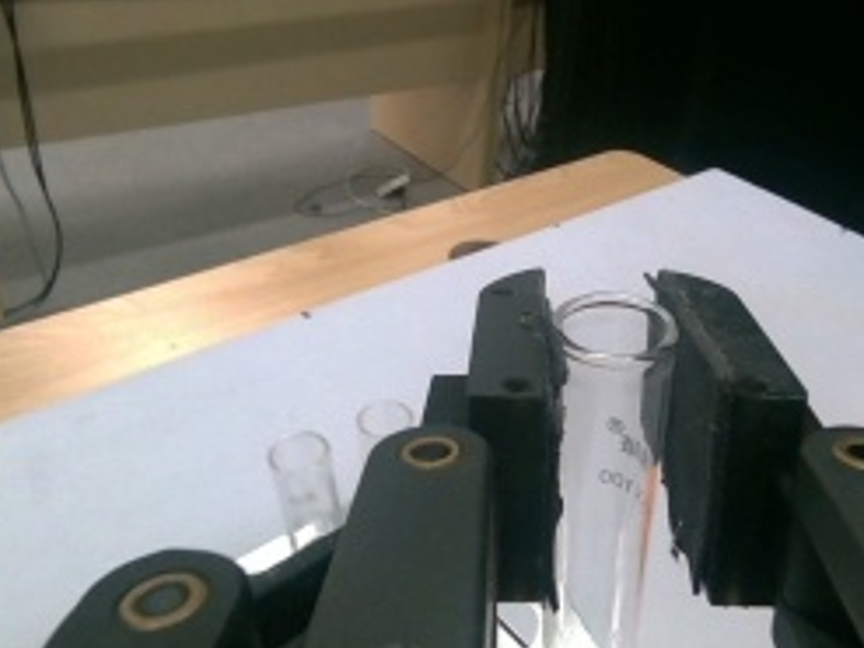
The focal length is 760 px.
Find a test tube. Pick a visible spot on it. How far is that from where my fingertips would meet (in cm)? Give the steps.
Where the fingertips would meet: at (591, 339), depth ≈ 11.2 cm
Test tube: at (299, 460), depth ≈ 19.2 cm
Ahead = object depth - fingertip depth = 19.2 - 11.2 = 8.0 cm
Right of the fingertips ≈ -6.7 cm
Down from the fingertips ≈ 3.2 cm
Distance = √(ahead² + right² + down²) = √(8.0² + (-6.7)² + 3.2²) = 10.9 cm
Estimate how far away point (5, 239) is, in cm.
165.6
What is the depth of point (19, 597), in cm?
27.3
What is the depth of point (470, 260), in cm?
50.0
